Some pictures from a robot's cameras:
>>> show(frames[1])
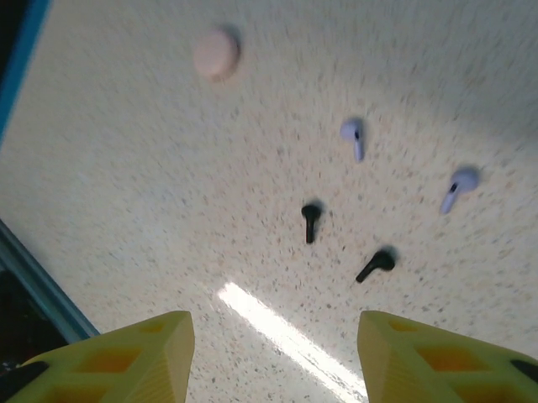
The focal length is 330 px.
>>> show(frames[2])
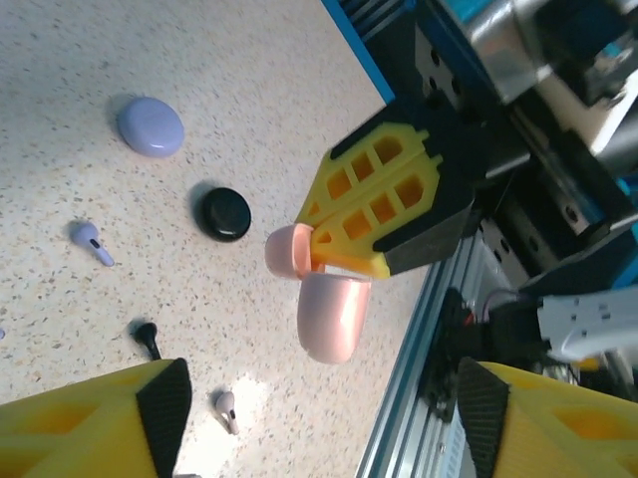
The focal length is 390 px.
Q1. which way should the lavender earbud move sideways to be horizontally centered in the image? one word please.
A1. right

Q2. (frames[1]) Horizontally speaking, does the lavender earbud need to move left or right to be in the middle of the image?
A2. left

